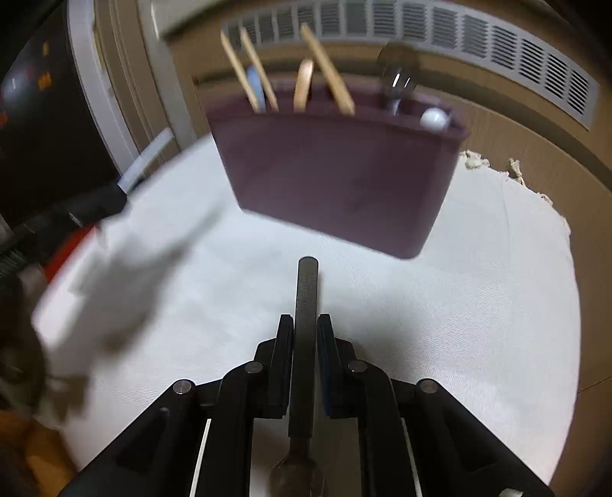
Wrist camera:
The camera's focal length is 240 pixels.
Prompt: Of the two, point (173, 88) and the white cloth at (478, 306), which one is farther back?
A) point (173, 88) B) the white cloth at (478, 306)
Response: A)

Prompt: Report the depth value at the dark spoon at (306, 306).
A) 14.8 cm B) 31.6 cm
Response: A)

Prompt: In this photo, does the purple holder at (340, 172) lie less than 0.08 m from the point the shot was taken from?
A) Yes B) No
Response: B)

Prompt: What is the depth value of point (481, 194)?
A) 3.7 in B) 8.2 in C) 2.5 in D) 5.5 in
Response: B)

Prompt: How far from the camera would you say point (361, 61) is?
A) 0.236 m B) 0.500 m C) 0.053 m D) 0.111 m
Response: A)

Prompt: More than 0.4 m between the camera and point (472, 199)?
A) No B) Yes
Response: A)

